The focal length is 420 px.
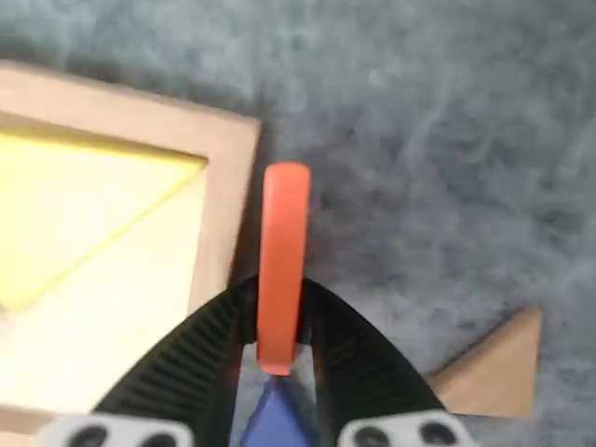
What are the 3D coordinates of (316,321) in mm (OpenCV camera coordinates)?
(6, 26, 107)

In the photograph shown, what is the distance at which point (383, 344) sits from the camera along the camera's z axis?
0.10 m

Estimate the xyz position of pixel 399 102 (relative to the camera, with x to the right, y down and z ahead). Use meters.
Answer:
(0.025, -0.027, 0.099)

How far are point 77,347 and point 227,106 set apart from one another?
8.5 centimetres

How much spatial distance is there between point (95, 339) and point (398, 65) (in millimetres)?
111

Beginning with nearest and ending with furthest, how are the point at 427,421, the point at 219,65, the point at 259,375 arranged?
the point at 427,421 < the point at 219,65 < the point at 259,375

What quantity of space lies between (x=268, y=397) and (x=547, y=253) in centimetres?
9.0

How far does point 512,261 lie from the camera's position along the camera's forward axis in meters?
0.12

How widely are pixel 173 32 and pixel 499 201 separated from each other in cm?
8.8

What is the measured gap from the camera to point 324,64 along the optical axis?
0.10 metres

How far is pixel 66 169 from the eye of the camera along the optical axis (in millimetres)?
98

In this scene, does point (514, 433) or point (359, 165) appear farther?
point (514, 433)

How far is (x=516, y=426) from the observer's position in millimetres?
139

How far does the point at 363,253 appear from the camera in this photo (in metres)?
0.12

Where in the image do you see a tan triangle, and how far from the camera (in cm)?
(494, 373), 12.2 cm

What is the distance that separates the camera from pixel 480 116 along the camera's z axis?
0.326ft

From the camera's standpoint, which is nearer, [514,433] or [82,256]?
[82,256]

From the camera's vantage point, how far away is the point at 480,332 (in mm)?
125
